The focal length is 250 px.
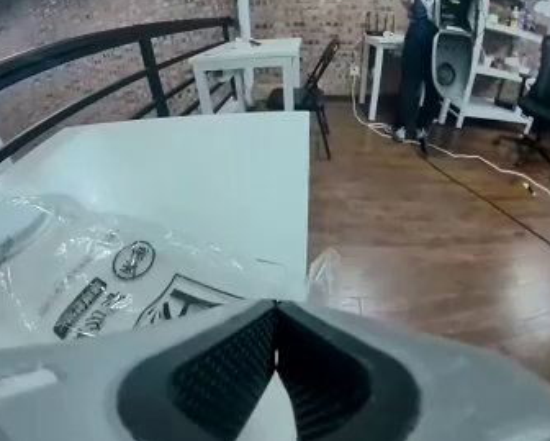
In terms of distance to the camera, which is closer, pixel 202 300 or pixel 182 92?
pixel 202 300

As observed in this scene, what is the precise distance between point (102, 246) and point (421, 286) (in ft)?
3.74

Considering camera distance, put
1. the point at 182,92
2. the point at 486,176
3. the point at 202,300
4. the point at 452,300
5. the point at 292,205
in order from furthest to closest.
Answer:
the point at 182,92
the point at 486,176
the point at 452,300
the point at 292,205
the point at 202,300

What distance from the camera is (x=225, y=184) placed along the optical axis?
273mm

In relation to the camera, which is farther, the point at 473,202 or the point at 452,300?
the point at 473,202

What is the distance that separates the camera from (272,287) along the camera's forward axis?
0.584ft

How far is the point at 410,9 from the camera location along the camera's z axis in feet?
3.79

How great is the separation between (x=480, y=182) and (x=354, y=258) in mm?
1133

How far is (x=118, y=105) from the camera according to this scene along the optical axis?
2797 millimetres

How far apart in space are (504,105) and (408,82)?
165.5 centimetres

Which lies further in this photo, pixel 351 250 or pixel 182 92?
pixel 182 92

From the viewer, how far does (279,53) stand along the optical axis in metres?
1.05

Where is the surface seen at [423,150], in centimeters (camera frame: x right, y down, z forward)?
(115.1, -51.3, 168.1)

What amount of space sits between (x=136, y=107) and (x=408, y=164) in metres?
3.25

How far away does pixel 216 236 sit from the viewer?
21.9 centimetres

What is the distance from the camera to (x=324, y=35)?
2.04 metres

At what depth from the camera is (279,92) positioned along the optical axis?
63.68 inches

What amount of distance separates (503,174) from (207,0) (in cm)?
313.8

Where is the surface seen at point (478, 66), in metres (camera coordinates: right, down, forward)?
(1.883, -1.325, 1.576)

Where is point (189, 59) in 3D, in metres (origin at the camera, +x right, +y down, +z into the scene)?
(-0.477, -0.855, 1.122)

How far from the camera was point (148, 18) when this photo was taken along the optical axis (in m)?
2.00

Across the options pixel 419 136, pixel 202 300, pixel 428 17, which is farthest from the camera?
pixel 419 136

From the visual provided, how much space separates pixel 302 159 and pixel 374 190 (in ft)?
4.18
